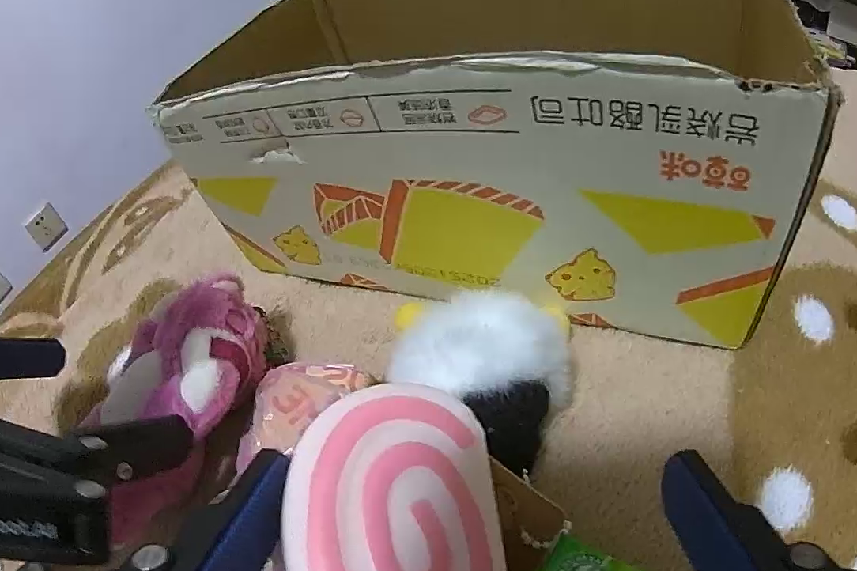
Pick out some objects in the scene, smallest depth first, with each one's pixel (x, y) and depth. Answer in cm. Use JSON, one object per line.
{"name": "white black plush toy", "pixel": [506, 357], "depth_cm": 13.9}
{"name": "pink plush toy", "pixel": [201, 350], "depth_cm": 15.7}
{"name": "pink plastic packet", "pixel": [289, 397], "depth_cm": 16.3}

